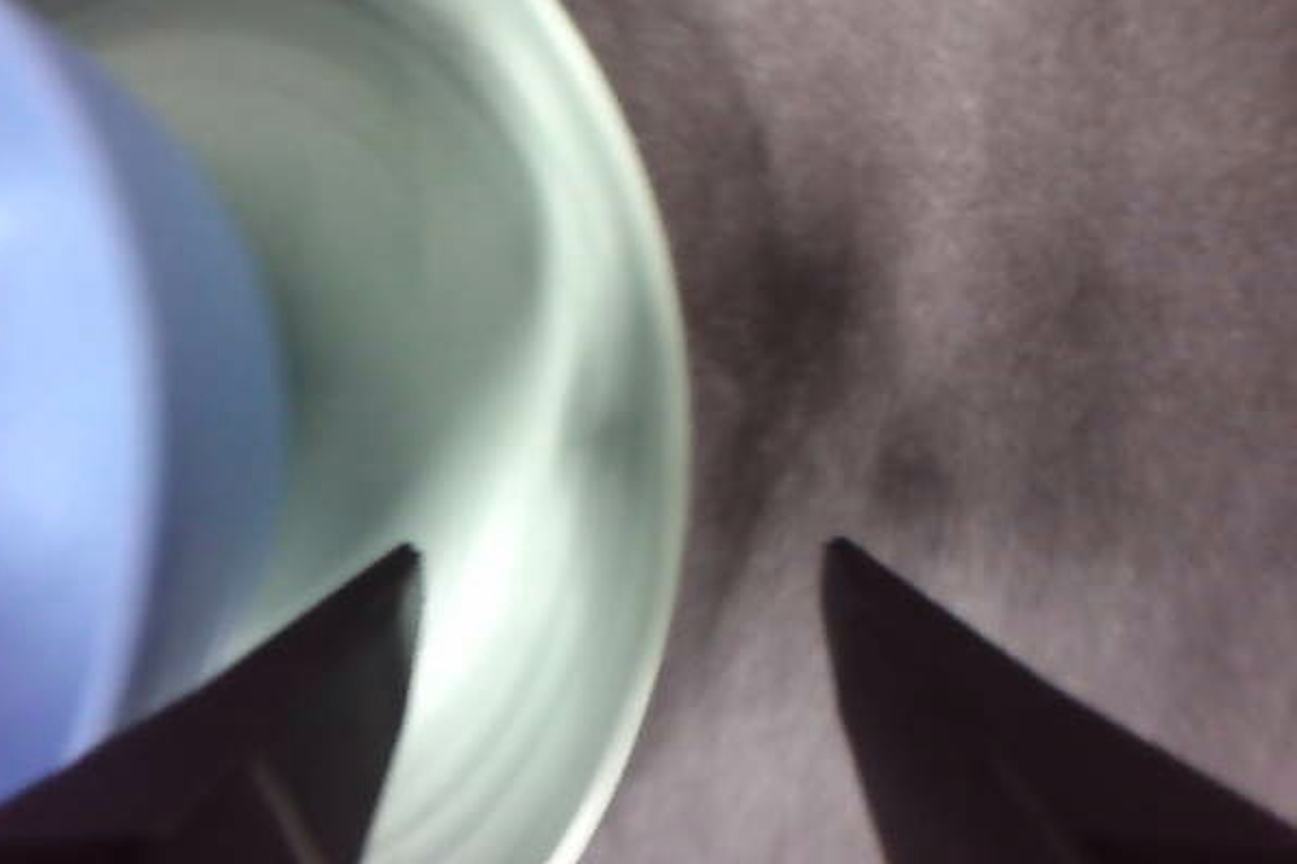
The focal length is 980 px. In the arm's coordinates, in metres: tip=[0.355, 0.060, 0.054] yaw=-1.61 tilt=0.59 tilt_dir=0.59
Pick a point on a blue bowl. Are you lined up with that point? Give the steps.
Blue bowl: at (94, 375)
Spot straight below the gripper: (641, 568)
Gap right in the image ~ -0.104 m
Gap up in the image ~ 0.026 m
Image right, in the arm's axes = (cos(yaw), sin(yaw)) = (cos(-1.61), sin(-1.61)) = (-0.039, -0.999)
Image up, in the arm's axes = (-sin(yaw), cos(yaw)) = (0.999, -0.039)
Move = gap right * image right + gap up * image up = -0.104 * (-0.039, -0.999) + 0.026 * (0.999, -0.039) = (0.030, 0.103) m
Goal = tip + move = (0.355, 0.060) + (0.030, 0.103) = (0.385, 0.163) m
Length of the move = sqrt(0.030**2 + 0.103**2) = 0.107 m
Lined up (within 0.02 m)? 0.107 >= 0.02, so no
